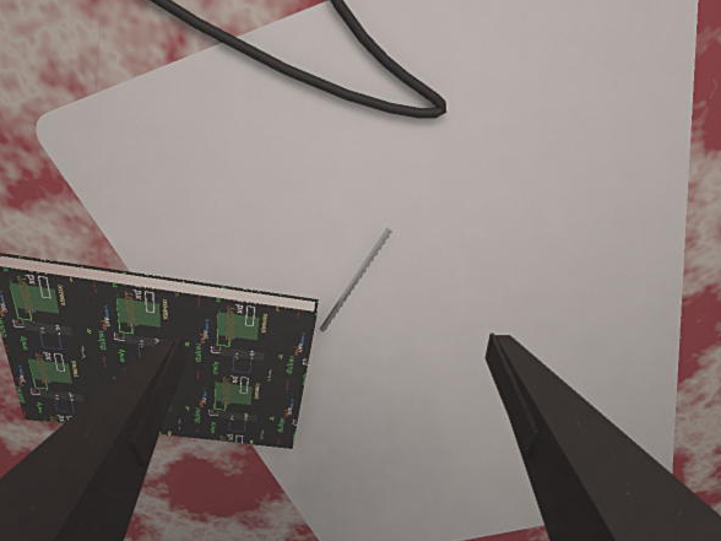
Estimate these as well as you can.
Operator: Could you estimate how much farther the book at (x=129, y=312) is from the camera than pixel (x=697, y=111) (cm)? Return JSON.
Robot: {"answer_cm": 3.5}
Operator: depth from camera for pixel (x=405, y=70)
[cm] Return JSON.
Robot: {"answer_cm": 19.4}
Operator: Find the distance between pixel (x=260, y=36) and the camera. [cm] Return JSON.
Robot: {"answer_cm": 18.8}
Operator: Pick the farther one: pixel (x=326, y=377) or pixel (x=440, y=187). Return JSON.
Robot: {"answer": "pixel (x=326, y=377)"}
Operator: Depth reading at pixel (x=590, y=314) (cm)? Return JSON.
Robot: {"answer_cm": 27.1}
